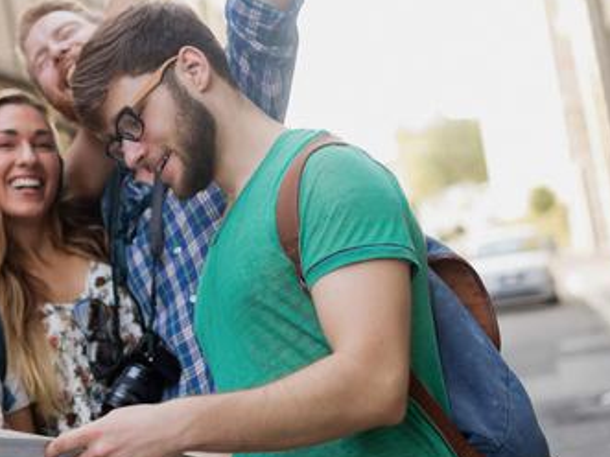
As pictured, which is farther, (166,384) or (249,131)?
(166,384)

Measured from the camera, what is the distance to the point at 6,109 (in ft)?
10.2

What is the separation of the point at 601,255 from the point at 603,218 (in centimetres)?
106

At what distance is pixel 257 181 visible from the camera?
203 cm

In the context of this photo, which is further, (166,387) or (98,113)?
(166,387)

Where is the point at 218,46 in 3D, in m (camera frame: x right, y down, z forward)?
(-0.14, -0.29, 2.13)

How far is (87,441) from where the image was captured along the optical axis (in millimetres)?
1767

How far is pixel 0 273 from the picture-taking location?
305 centimetres

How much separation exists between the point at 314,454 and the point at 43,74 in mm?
1739

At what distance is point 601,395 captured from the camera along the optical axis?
451 inches

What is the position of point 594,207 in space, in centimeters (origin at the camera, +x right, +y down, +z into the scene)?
(811, -59, 3882)

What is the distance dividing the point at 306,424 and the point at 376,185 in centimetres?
36

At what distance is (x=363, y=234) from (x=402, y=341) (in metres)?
0.15

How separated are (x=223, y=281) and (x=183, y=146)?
220 millimetres

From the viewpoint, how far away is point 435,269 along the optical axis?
2.23m

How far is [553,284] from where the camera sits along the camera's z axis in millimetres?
23282

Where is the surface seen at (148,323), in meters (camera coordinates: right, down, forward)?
(-0.35, 0.22, 2.97)

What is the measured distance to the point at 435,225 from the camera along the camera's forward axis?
71370 mm

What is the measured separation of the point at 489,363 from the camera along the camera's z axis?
2111mm

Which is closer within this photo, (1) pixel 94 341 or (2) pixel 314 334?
(2) pixel 314 334

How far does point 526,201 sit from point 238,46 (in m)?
49.7
